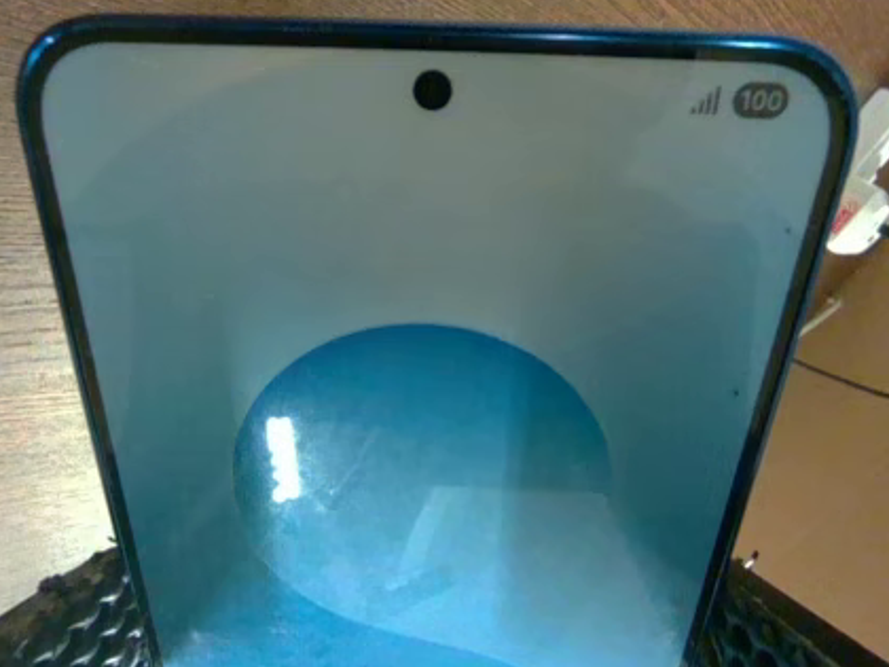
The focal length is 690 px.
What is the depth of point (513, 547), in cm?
8.2
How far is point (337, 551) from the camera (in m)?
0.08
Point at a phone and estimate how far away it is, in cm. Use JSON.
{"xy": [437, 244], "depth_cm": 6.2}
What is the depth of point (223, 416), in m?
0.07
